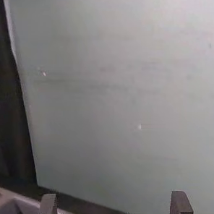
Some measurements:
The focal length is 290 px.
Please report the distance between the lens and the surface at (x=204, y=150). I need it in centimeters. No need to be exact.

About 70 cm.

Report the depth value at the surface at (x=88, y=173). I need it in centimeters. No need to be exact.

About 91 cm.

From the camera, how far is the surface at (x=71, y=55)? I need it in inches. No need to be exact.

About 32 in.

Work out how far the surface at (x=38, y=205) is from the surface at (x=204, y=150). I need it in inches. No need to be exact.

About 22 in.

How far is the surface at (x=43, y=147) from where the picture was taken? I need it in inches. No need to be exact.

About 39 in.

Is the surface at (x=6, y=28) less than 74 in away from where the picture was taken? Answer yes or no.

Yes.

